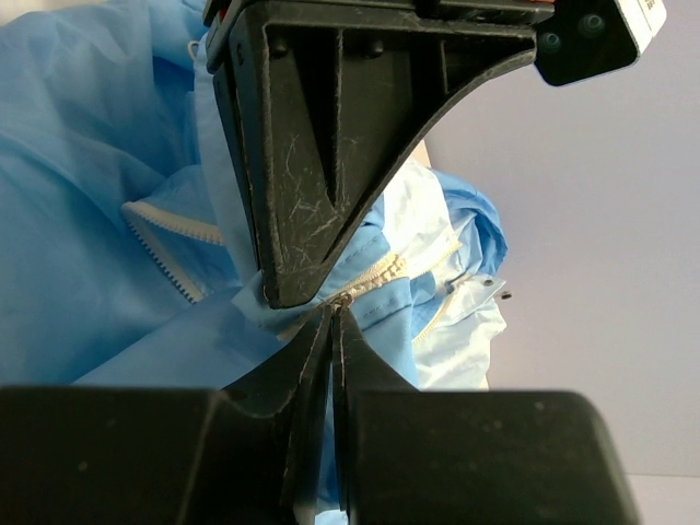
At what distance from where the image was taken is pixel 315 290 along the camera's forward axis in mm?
136

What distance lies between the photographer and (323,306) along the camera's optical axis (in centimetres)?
14.7

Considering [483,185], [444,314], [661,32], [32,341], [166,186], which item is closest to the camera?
[32,341]

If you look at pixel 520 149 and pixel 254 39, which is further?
pixel 520 149

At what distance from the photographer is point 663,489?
0.709m

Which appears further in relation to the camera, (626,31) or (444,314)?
(444,314)

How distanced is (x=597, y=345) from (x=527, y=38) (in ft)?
2.430

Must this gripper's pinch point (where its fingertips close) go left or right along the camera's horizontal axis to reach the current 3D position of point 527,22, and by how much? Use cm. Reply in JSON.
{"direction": "right", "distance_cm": 6.4}

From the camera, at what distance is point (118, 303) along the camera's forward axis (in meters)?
0.227

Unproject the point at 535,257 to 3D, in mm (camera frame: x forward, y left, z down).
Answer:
(761, -329, -21)

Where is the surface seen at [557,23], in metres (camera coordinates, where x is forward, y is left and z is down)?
(0.168, -0.082, -0.097)

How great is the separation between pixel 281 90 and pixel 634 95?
2.342ft

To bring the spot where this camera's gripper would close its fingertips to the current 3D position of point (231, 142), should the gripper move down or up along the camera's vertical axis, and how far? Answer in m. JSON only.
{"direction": "up", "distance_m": 0.058}

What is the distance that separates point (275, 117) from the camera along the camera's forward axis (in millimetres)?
118

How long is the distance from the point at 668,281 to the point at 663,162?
0.186 m

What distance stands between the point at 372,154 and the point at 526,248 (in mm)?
700

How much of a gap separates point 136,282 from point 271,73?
171 millimetres

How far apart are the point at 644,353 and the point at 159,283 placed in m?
0.771

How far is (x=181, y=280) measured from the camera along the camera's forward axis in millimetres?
260

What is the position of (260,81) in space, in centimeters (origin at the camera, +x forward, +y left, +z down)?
(10.7, 2.3, -4.7)

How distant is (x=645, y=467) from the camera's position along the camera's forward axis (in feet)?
2.462

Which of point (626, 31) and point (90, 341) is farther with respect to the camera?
point (90, 341)

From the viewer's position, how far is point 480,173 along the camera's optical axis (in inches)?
30.38

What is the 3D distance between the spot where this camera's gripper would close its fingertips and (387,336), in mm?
23

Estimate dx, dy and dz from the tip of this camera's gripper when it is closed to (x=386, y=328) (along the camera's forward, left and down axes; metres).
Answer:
(0.008, -0.020, 0.005)

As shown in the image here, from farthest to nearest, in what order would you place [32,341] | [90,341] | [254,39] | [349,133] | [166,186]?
[166,186] → [90,341] → [32,341] → [349,133] → [254,39]

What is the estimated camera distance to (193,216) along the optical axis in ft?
0.743
